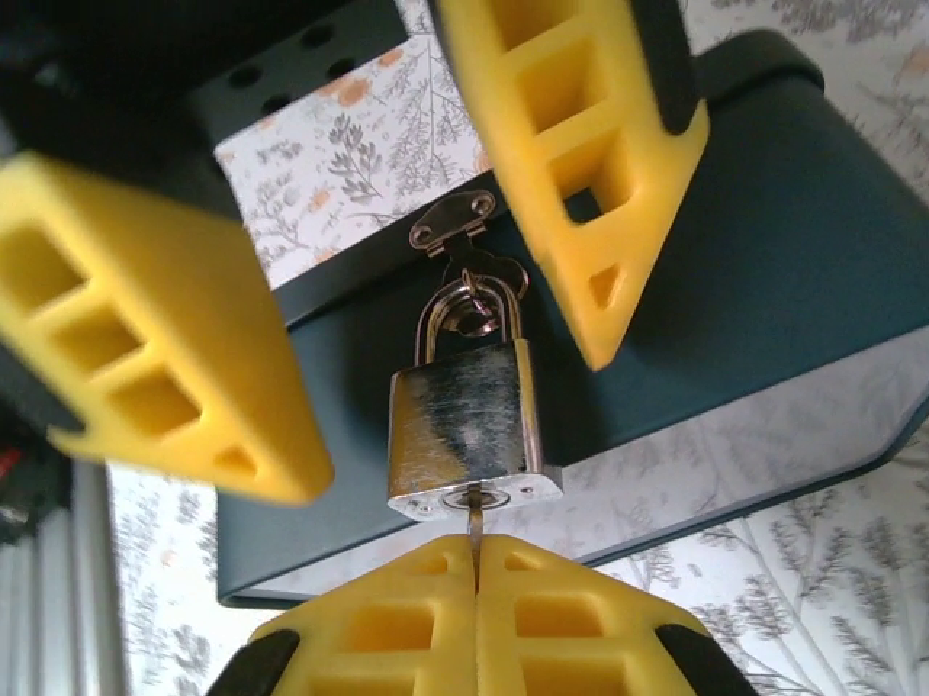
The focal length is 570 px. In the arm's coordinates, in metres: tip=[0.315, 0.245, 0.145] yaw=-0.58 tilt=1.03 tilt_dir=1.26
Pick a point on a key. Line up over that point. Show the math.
Key: at (475, 521)
Going straight down, the gripper lands at: (627, 621)
Error right in the picture ~ 0.001 m
Error up in the picture ~ 0.006 m
Picture right, in the arm's axes = (cos(yaw), sin(yaw)) = (cos(-0.58), sin(-0.58)) = (0.836, -0.548)
Picture up, in the arm's axes = (-sin(yaw), cos(yaw)) = (0.548, 0.836)
Move = error right * picture right + error up * picture up = 0.001 * (0.836, -0.548) + 0.006 * (0.548, 0.836) = (0.004, 0.004) m
Goal = tip + move = (0.315, 0.245) + (0.004, 0.004) = (0.319, 0.249) m
Distance to move = sqrt(0.004**2 + 0.004**2) = 0.006 m
Lined up already (within 0.02 m)? 0.006 < 0.02, so yes
